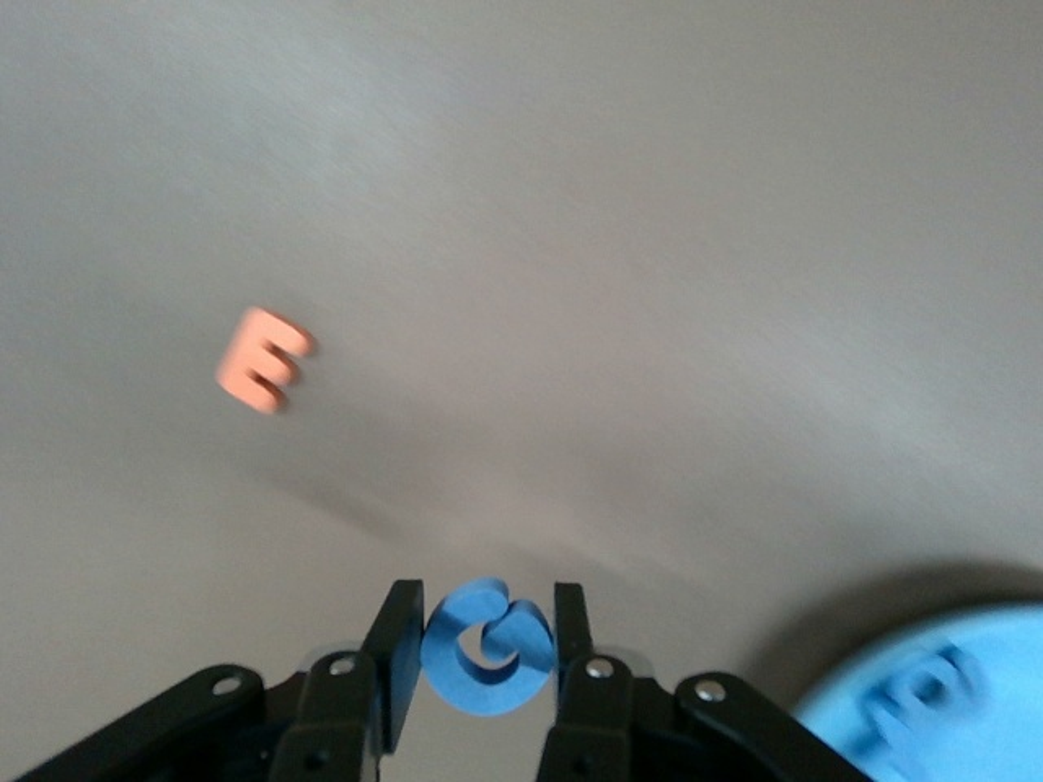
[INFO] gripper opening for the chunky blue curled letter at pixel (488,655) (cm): 3
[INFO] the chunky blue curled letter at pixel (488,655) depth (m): 0.16
